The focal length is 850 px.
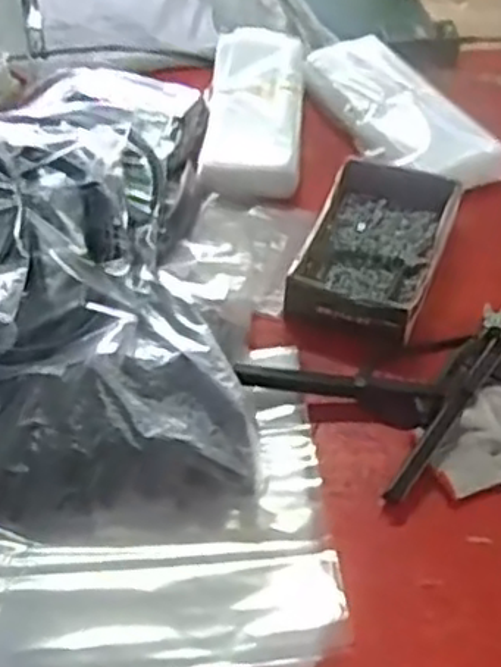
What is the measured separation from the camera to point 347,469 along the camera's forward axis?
0.704 meters

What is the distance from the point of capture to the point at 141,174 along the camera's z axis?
915mm

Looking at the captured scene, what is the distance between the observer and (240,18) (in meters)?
1.253

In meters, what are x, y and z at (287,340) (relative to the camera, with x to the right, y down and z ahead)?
(0.034, 0.008, 0.813)

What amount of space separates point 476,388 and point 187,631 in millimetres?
318

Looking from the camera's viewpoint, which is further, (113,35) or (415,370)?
(113,35)

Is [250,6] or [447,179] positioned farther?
[250,6]

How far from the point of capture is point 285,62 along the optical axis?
107.0 cm

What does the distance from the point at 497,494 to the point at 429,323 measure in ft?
0.603

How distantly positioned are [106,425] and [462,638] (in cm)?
31.2

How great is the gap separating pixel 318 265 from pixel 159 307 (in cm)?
18.8

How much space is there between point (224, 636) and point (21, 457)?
21.3 centimetres

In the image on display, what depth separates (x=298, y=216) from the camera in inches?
37.54

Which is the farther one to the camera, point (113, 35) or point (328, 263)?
point (113, 35)

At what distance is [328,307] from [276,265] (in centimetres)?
11.0

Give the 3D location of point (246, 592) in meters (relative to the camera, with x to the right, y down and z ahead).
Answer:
(-0.003, 0.193, 0.618)

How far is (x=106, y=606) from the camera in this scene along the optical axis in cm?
61.7

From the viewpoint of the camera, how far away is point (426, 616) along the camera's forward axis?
0.610 m

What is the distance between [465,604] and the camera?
0.617m

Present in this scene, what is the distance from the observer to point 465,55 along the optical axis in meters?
1.161

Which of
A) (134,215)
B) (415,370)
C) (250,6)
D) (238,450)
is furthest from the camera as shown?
(250,6)

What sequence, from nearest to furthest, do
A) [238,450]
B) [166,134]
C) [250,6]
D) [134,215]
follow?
1. [238,450]
2. [134,215]
3. [166,134]
4. [250,6]

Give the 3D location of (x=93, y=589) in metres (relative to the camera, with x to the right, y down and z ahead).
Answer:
(-0.118, 0.193, 0.621)
